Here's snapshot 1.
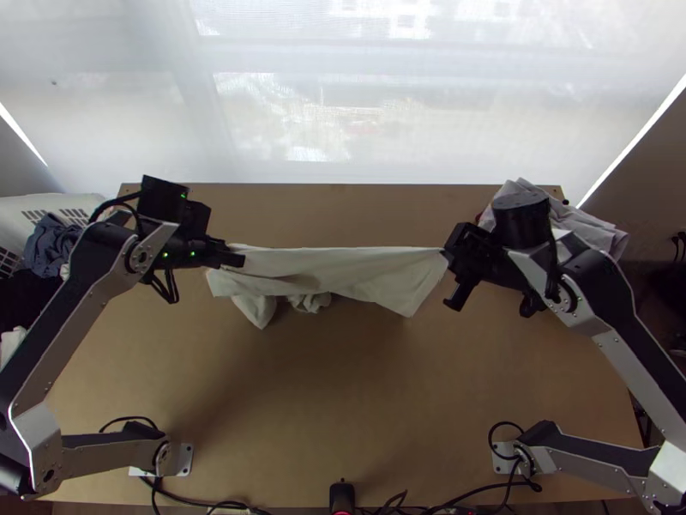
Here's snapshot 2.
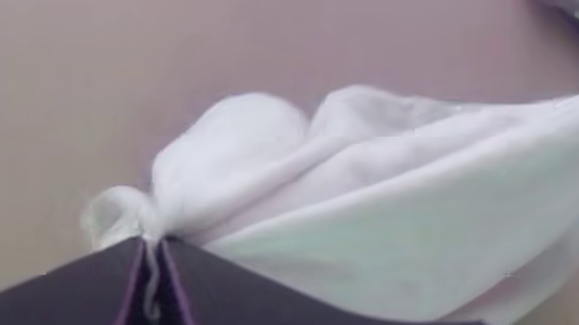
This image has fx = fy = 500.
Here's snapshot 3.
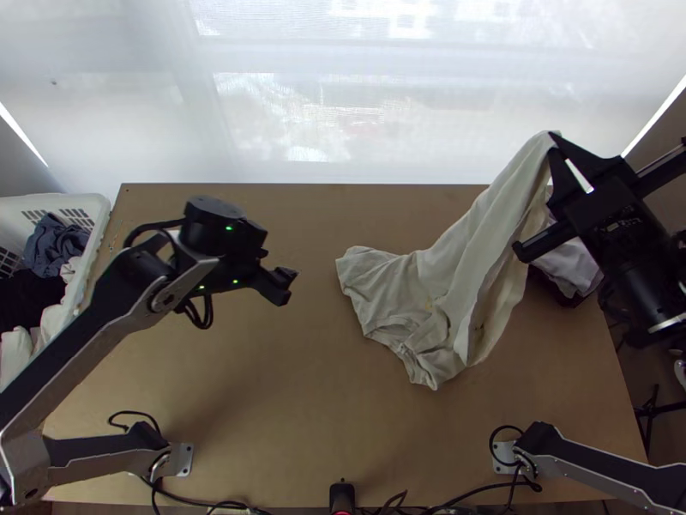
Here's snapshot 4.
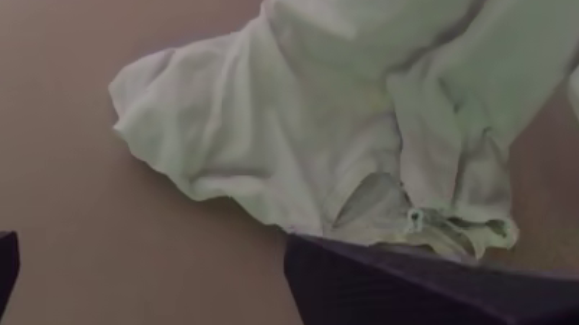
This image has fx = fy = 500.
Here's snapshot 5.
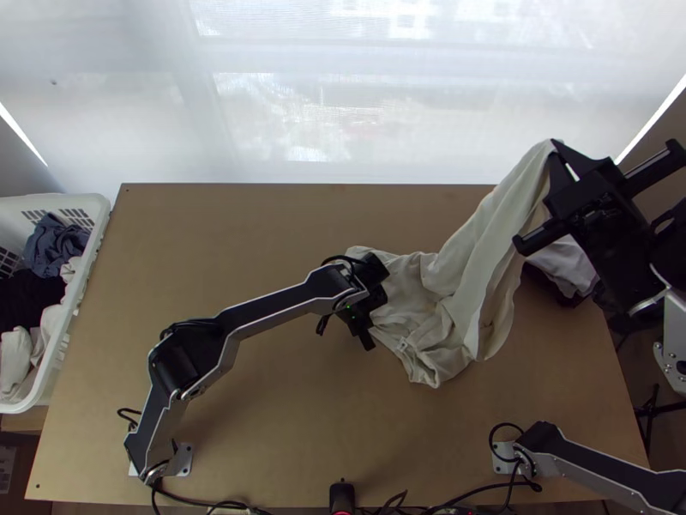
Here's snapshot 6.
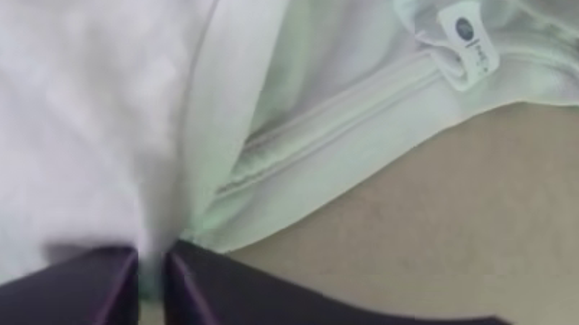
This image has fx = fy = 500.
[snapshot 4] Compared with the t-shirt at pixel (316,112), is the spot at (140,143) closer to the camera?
Yes.
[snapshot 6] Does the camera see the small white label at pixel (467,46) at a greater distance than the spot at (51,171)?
Yes.
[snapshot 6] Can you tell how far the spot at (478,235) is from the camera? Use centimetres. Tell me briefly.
Looks like 14.5 centimetres.
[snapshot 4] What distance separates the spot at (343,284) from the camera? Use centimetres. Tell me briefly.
9.4 centimetres, roughly.
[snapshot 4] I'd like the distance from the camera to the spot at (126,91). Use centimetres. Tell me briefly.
Somewhere near 39.8 centimetres.
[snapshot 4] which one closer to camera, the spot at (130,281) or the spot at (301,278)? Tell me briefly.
The spot at (301,278), I think.
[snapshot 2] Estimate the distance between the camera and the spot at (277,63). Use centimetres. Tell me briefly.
Its depth is about 39.1 centimetres.
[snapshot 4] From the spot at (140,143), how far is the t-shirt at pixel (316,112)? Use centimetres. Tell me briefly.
roughly 15.7 centimetres
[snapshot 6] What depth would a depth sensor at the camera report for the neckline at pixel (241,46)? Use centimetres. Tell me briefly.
Somewhere near 10.7 centimetres.
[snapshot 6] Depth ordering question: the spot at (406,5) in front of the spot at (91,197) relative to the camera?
No.
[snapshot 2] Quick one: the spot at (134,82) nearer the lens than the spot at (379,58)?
Yes.
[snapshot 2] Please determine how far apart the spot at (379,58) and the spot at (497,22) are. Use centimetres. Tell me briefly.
Best guess: 19.3 centimetres.
